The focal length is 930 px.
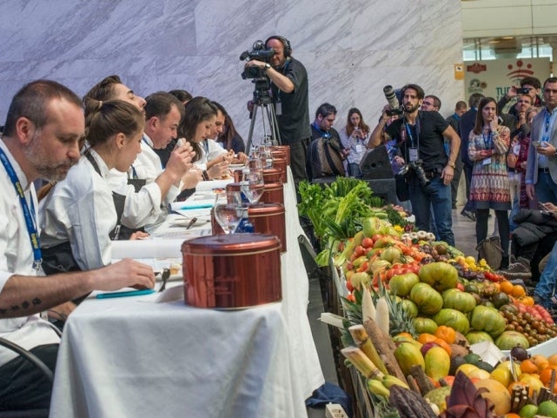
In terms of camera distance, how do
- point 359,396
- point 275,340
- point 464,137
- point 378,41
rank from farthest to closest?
point 378,41 → point 464,137 → point 359,396 → point 275,340

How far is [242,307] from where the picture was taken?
6.33 feet

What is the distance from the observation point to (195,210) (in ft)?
14.4

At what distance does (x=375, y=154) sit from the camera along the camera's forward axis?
8.83 m

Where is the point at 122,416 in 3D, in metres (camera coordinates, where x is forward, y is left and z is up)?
(2.00, 0.34, -0.45)

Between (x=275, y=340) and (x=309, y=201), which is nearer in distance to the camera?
(x=275, y=340)

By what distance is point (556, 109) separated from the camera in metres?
7.73

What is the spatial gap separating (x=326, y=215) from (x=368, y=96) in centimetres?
661

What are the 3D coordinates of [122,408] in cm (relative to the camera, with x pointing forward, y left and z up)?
(201, 34, -43)

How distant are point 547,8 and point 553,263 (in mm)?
9873

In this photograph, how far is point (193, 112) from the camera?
6.69 meters

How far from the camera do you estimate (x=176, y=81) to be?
12.2 metres

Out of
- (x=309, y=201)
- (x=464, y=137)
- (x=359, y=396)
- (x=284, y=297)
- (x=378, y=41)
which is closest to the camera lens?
(x=284, y=297)

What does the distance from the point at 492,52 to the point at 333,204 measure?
32.7ft

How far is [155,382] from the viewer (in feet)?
6.63

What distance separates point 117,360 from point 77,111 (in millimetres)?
827

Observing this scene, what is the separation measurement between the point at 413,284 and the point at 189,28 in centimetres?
900

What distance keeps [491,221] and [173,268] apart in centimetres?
975

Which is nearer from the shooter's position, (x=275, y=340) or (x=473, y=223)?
(x=275, y=340)

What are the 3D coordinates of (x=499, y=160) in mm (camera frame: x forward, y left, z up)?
(8373, -1979, 436)

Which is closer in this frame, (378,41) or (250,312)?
(250,312)

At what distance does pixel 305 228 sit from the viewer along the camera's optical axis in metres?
7.92

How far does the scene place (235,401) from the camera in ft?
6.58
